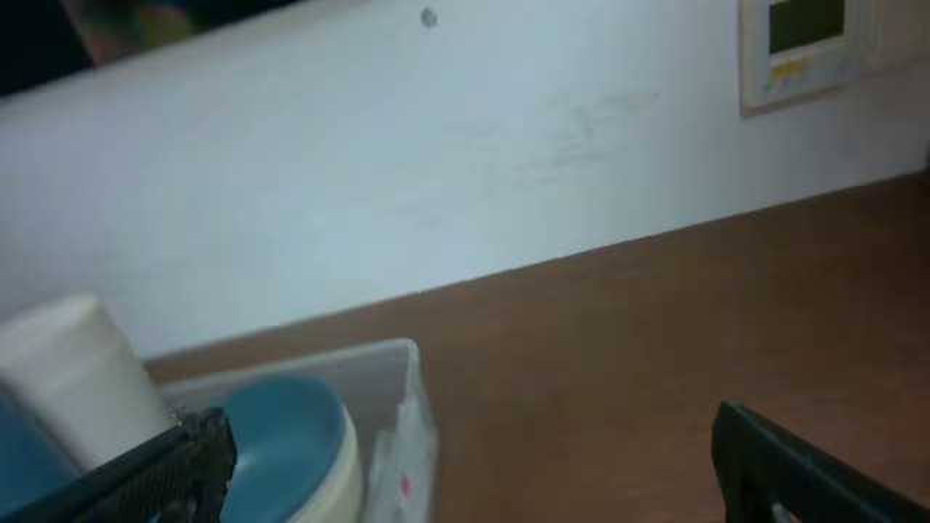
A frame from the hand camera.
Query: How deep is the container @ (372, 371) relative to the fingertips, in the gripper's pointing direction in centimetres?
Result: Roughly 24.2 centimeters ahead of the tips.
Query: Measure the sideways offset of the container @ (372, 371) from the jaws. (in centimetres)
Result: 7.4 centimeters left.
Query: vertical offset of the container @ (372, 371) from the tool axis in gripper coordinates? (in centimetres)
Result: You'd move 17.3 centimeters down.
